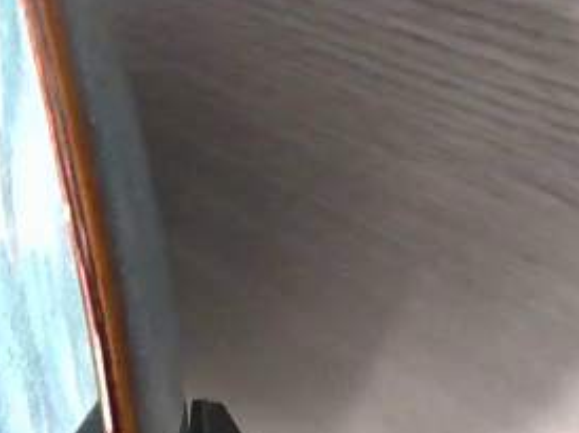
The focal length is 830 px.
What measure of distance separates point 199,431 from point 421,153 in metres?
0.087

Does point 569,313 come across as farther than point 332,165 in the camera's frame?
No

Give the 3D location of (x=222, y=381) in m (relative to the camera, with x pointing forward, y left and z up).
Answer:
(0.234, 0.019, -0.047)

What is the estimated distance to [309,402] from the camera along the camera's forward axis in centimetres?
21.6

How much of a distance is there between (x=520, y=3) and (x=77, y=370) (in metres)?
0.130

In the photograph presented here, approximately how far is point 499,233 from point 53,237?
102mm

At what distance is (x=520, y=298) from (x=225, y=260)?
3.17 inches

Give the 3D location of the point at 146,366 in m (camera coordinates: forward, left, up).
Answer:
(0.092, 0.016, -0.017)

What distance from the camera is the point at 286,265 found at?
0.210m

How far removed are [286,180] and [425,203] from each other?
0.122 feet

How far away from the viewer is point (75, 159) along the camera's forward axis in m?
0.090

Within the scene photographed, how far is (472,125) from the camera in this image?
173 mm

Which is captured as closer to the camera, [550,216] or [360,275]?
[550,216]

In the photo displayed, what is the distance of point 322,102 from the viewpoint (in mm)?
194

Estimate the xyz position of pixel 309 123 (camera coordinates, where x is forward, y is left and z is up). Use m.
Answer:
(0.197, -0.004, 0.021)

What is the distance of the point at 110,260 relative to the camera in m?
0.090

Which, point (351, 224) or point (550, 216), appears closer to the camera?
point (550, 216)

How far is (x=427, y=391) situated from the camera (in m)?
0.193

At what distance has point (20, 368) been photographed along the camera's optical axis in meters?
0.233

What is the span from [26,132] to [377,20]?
0.084 metres

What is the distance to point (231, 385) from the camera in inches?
9.16
